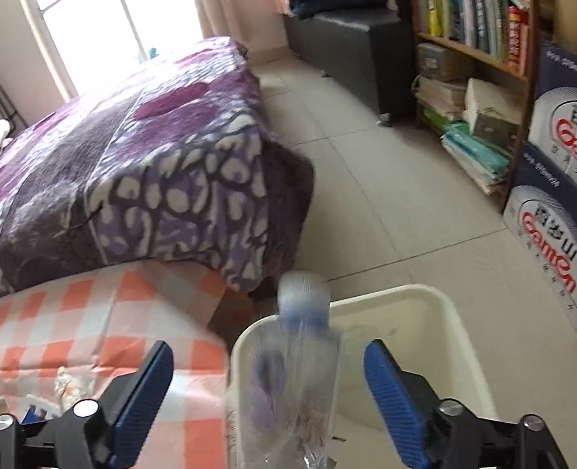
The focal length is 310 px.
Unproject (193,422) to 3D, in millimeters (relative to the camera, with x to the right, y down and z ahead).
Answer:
(-86, 170, 239)

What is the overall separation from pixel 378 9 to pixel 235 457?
1.59 meters

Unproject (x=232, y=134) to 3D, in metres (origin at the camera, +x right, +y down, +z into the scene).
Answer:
(-0.078, -0.145, 0.432)

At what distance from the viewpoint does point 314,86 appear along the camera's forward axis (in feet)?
4.96

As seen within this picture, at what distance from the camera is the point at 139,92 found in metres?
0.79

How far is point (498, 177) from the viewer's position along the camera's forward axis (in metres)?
0.62

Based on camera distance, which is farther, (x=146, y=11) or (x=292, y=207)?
(x=146, y=11)

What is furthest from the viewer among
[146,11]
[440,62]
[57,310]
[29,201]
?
[146,11]

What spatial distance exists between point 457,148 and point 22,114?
299.5cm

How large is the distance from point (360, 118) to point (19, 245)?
1.16 meters

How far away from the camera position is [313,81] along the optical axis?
5.149 ft

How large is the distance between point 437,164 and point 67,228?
3.112 feet

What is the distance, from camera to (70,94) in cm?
192.8

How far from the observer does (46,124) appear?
1.17m

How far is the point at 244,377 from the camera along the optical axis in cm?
26.7

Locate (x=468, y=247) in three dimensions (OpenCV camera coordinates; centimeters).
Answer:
(41.7, 2.1, 64.0)

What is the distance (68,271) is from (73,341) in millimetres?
166

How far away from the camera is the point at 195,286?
474 millimetres

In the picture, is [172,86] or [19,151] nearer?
[172,86]

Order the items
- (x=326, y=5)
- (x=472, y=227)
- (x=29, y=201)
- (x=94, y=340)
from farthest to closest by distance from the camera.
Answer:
(x=326, y=5)
(x=472, y=227)
(x=29, y=201)
(x=94, y=340)

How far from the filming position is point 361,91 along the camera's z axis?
109.2 centimetres

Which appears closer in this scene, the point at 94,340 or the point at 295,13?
the point at 94,340

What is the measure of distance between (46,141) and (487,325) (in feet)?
4.52
